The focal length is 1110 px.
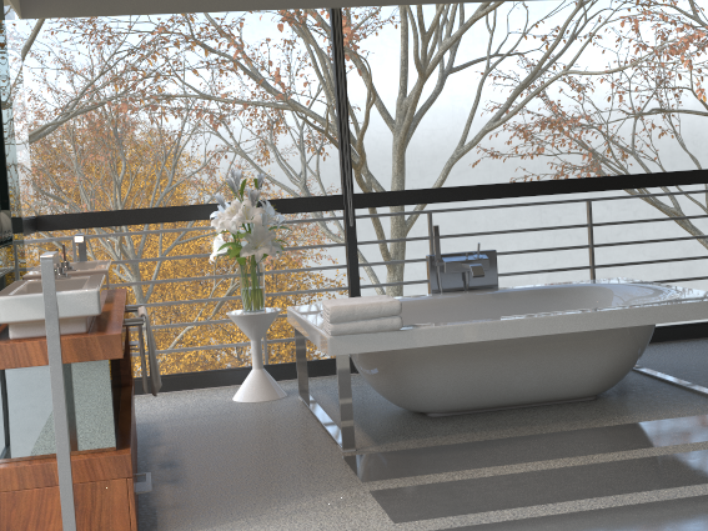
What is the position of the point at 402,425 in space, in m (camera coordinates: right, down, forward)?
(0.23, 0.75, 5.20)

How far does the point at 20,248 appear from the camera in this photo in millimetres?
5162

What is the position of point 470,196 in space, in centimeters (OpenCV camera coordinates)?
(71, -42, 677)

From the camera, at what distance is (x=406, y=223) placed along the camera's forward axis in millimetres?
20556

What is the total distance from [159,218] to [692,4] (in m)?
16.9

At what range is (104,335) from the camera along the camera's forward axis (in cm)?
363

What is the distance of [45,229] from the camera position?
631 centimetres

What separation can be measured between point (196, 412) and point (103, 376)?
2165 mm

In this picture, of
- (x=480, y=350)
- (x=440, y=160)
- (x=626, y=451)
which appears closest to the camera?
(x=626, y=451)

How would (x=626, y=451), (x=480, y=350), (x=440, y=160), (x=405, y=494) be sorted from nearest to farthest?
(x=405, y=494) → (x=626, y=451) → (x=480, y=350) → (x=440, y=160)

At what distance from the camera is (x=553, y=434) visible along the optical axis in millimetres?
4829

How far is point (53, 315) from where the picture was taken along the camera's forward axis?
3.46 meters

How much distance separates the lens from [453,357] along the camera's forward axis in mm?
5064

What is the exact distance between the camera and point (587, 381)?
5312 millimetres

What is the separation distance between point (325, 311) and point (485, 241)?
362cm

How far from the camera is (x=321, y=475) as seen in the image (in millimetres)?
4408

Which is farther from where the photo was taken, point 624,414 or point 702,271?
point 702,271

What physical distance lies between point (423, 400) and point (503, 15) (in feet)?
14.5

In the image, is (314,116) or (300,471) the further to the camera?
(314,116)

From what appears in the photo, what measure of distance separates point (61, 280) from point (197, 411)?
1778 mm

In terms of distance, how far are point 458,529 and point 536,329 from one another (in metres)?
1.46

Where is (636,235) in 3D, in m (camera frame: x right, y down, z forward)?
(2.23, -0.24, 8.76)
